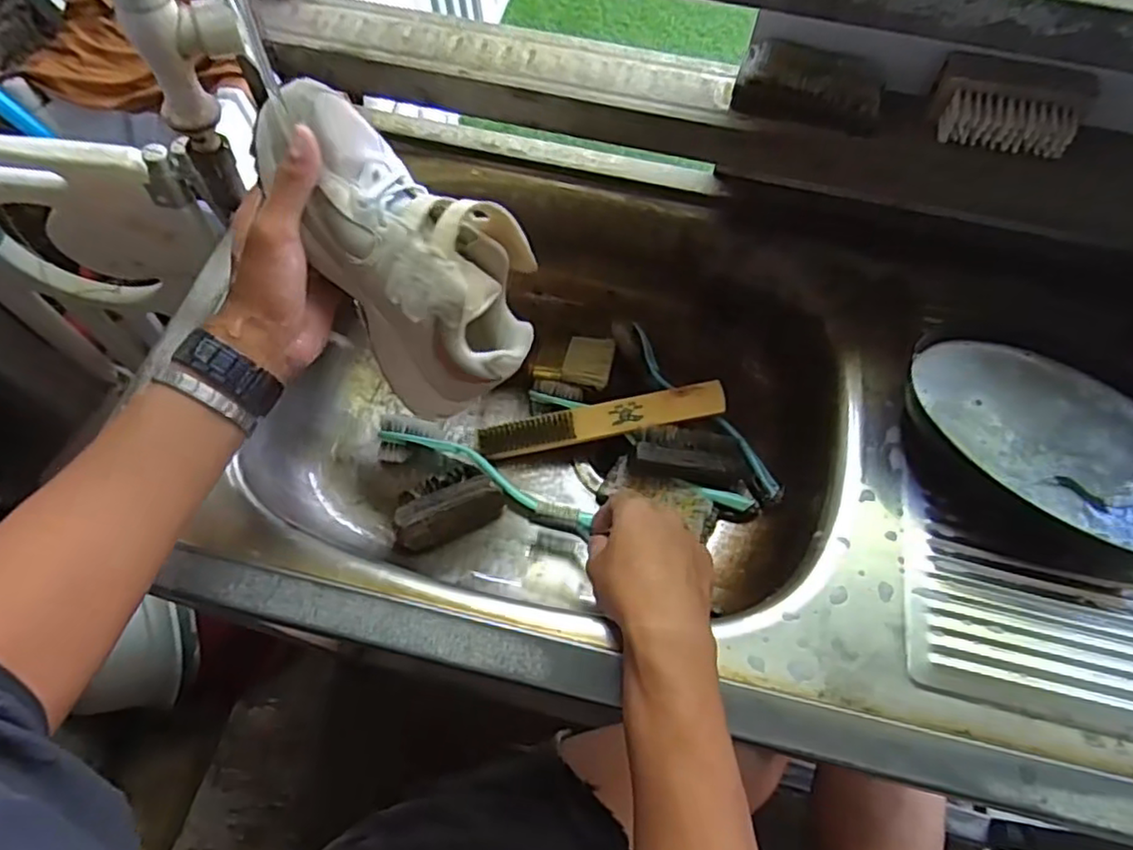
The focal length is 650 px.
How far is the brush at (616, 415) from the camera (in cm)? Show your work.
Edge pixels: (475, 447), (725, 395)
True size across the line of sight ≈ 23.4 cm
Size in the image = √((725 − 475)² + (447 − 395)²) = 255 px
Distance from the camera = focal length × true size ÷ size in the image = 650 × 23.4 ÷ 255 = 59.6 cm
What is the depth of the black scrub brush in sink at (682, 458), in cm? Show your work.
Edge pixels: (628, 456), (751, 479)
True size across the line of sight ≈ 11.2 cm
Size in the image = √((751 − 628)² + (479 − 456)²) = 125 px
Distance from the camera = focal length × true size ÷ size in the image = 650 × 11.2 ÷ 125 = 58.2 cm
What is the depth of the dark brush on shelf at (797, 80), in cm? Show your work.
Edge pixels: (736, 76), (881, 104)
True size across the line of sight ≈ 10.8 cm
Size in the image = √((881 − 736)² + (104 − 76)²) = 148 px
Distance from the camera = focal length × true size ÷ size in the image = 650 × 10.8 ÷ 148 = 47.4 cm
